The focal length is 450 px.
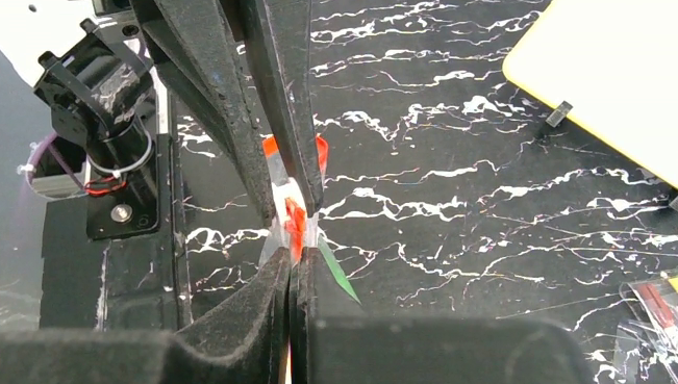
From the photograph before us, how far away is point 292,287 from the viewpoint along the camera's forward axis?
12.2cm

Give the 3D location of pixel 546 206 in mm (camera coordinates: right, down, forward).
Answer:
(214, 15, 476)

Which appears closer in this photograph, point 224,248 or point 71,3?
point 71,3

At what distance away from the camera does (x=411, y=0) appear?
660 millimetres

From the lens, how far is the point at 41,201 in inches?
17.51

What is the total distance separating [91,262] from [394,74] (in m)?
0.404

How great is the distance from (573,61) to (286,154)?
0.483 m

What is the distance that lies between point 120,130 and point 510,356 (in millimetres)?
433

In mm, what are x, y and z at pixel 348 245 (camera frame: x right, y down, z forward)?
(8, 52, 437)

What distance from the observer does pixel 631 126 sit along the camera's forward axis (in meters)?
0.488

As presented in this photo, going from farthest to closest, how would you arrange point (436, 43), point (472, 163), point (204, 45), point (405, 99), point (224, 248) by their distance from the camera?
1. point (436, 43)
2. point (405, 99)
3. point (472, 163)
4. point (224, 248)
5. point (204, 45)

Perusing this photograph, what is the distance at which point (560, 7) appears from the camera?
0.527 metres

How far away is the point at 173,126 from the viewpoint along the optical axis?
0.508 meters

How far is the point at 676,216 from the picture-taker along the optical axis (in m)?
0.479

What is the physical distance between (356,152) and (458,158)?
113 mm

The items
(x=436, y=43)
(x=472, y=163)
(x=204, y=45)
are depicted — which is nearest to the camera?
(x=204, y=45)

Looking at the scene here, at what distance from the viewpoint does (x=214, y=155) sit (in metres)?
0.487

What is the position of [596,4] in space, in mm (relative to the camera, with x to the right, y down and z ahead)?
(284, -207, 514)

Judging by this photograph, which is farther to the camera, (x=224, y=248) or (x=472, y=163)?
(x=472, y=163)

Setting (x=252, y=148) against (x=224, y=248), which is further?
(x=224, y=248)

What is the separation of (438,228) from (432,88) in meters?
0.195

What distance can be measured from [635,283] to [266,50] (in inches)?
16.88

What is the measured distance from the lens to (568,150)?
0.520 m
